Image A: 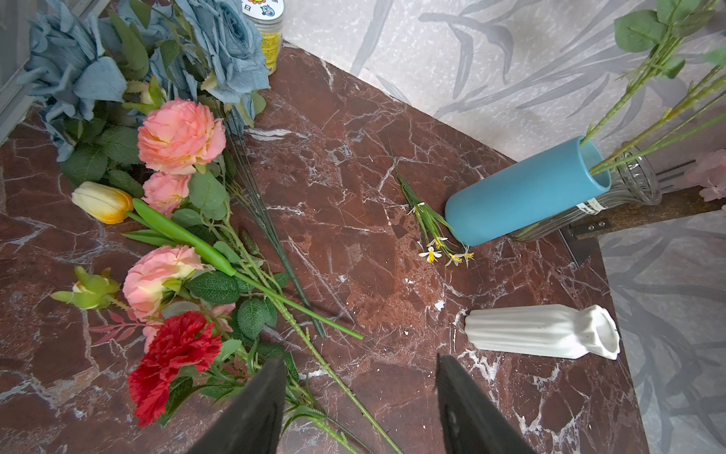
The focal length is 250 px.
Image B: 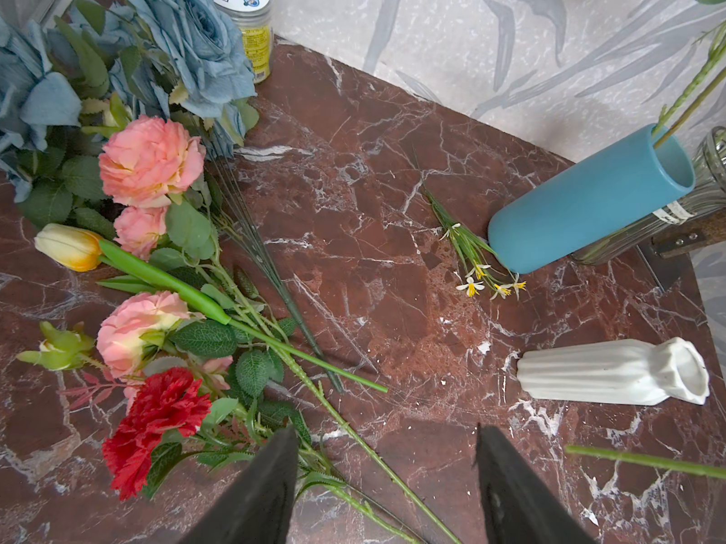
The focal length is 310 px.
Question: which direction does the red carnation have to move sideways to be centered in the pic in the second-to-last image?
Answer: right

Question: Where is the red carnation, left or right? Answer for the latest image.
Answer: left

